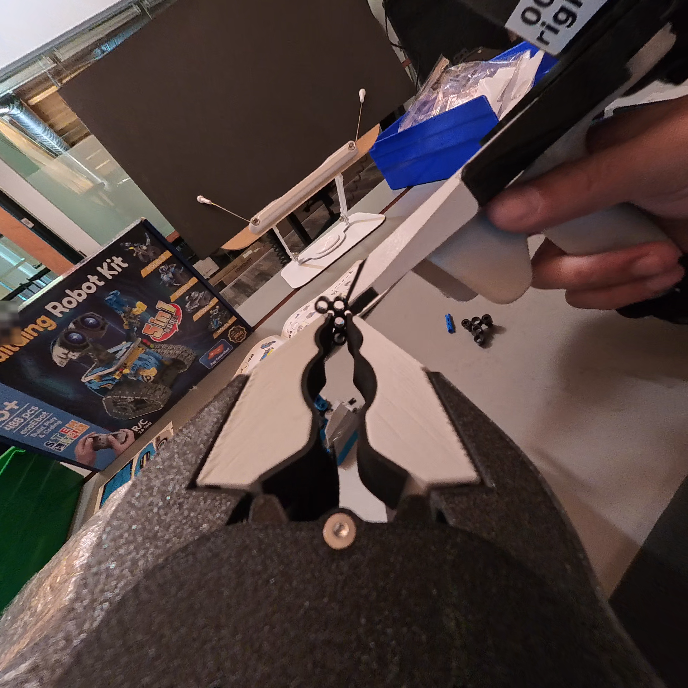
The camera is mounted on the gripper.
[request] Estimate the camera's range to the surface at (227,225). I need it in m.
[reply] about 0.453 m
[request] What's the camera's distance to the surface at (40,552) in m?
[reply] about 0.335 m
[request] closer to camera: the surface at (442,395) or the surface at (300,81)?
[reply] the surface at (442,395)
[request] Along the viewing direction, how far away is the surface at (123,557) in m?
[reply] about 0.051 m
